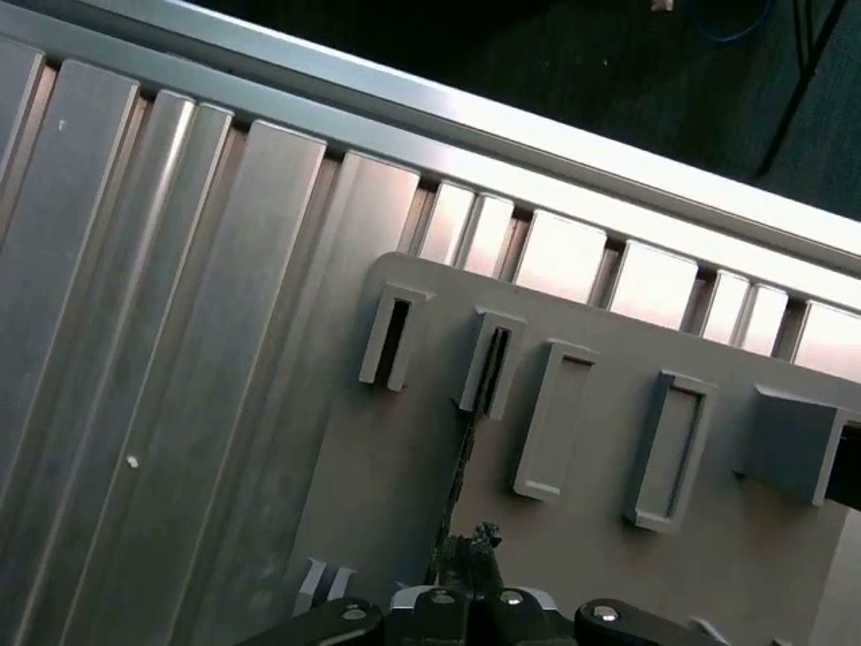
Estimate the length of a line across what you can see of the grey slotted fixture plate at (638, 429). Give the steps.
Real size ≈ 20.7 cm
Edges: (331, 417), (833, 554)
Size in the image = √((833 − 331)² + (554 − 417)²) = 520 px
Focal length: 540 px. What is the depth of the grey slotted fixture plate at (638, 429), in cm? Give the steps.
Depth = focal length × real size ÷ size in the image = 540 × 20.7 ÷ 520 = 21.5 cm
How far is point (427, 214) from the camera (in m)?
0.213
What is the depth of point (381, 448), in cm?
20.6
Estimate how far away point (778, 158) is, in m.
1.055
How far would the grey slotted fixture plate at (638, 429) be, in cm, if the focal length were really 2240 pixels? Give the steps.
Depth = focal length × real size ÷ size in the image = 2240 × 20.7 ÷ 520 = 89.2 cm
